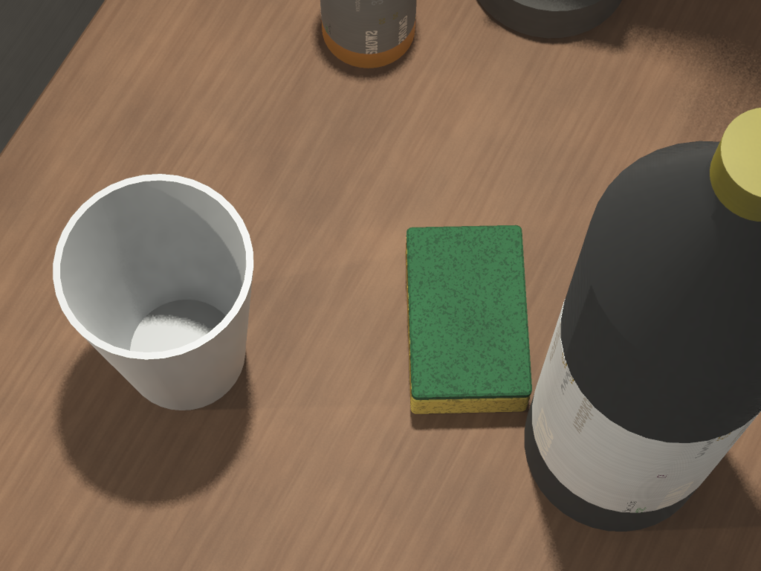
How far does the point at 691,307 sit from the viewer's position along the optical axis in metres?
0.479

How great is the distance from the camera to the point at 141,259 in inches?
27.77

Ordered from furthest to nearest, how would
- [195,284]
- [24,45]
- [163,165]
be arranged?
[24,45] > [163,165] > [195,284]

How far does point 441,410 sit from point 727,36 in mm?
264

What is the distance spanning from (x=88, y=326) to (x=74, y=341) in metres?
0.091

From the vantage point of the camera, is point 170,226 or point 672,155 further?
point 170,226

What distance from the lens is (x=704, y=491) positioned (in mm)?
719

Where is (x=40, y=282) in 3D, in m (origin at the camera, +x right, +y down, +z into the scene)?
(-0.171, -0.002, 0.758)

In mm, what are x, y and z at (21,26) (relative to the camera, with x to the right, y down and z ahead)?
(-277, -200, 1162)

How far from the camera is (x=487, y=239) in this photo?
735 mm

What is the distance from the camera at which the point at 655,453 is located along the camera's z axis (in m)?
0.583

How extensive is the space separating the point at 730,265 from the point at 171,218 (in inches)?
11.69

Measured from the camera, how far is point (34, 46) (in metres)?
1.197

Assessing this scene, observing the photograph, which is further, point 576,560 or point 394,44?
point 394,44

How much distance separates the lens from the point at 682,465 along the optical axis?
59.9cm

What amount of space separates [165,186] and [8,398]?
0.504ft

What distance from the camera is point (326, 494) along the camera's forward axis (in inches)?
28.27
